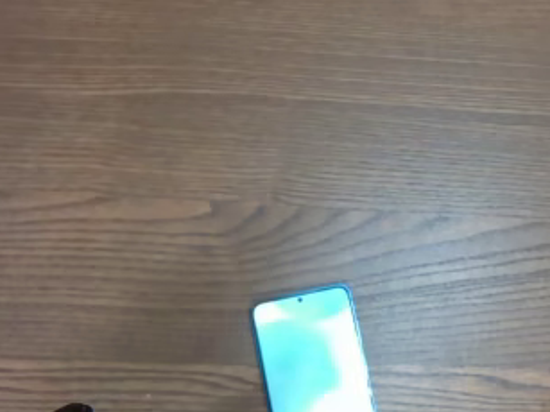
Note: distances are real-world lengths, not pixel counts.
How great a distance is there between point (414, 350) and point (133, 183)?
0.251 meters

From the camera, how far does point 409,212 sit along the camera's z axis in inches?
18.03

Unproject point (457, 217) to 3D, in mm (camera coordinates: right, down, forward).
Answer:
(148, 9, 455)

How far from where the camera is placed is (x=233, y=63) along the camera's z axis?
492mm

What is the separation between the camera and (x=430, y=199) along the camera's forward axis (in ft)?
1.506

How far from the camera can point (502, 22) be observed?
491mm

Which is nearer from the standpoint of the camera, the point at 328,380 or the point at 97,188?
the point at 328,380

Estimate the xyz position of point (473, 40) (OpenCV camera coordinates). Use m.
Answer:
(0.172, -0.144, 0.488)

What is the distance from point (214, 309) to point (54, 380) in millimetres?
121

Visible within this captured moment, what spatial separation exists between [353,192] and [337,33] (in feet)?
0.453

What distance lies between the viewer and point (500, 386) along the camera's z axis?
425mm

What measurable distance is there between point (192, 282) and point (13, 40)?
239 mm

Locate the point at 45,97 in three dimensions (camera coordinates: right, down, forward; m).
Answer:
(-0.173, -0.083, 0.493)

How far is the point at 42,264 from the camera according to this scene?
464 millimetres

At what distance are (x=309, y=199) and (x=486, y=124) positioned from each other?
16.3cm

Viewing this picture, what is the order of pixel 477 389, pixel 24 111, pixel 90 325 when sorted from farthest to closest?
pixel 24 111 → pixel 90 325 → pixel 477 389

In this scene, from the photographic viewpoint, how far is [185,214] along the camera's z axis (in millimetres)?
467

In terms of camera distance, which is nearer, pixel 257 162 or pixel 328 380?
pixel 328 380

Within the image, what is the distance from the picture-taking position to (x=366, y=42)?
1.613ft

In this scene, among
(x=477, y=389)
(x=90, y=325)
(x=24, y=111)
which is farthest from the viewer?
(x=24, y=111)

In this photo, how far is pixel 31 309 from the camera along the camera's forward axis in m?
0.457

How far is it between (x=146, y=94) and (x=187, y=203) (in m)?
0.095
